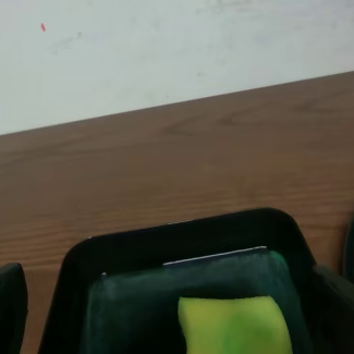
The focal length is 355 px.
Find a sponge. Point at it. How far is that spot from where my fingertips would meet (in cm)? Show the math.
Where the fingertips would meet: pixel (161, 284), depth ≈ 9.5 cm
Sponge: pixel (233, 327), depth ≈ 22.6 cm
Forward = object depth − fingertip depth = 22.6 − 9.5 = 13.1 cm
Right of the fingertips ≈ 4.5 cm
Down from the fingertips ≈ 7.4 cm
Straight-line distance = √(forward² + right² + down²) = √(13.1² + 4.5² + 7.4²) = 15.7 cm
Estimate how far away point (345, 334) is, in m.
0.075
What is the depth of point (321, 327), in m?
0.084
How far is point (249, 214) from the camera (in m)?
0.301
